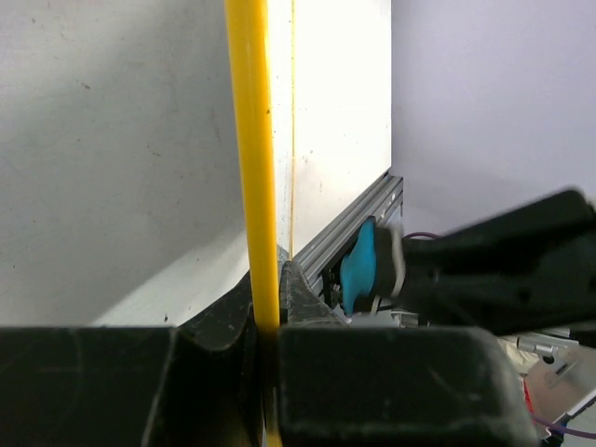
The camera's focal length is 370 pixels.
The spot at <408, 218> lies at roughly 81.8 cm from the camera.
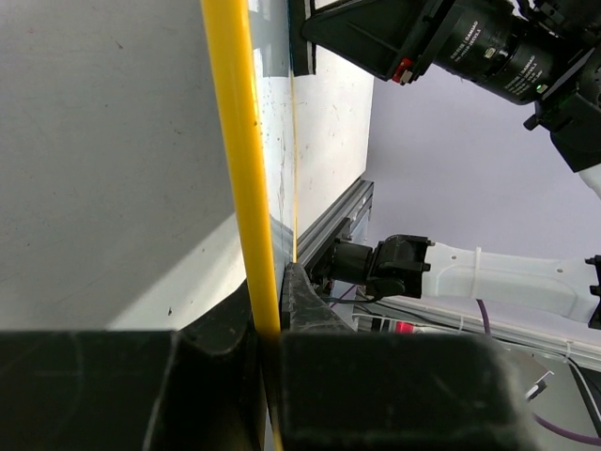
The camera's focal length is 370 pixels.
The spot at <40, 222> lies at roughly 15.3 cm from the camera.
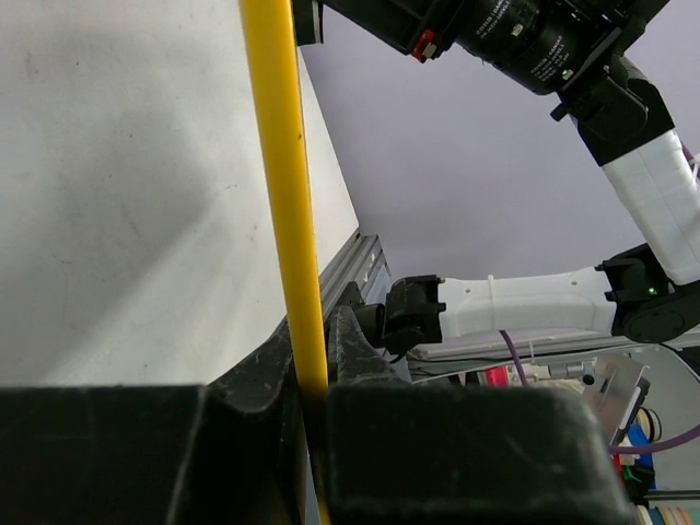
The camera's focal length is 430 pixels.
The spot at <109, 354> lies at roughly 27.3 cm from the camera.
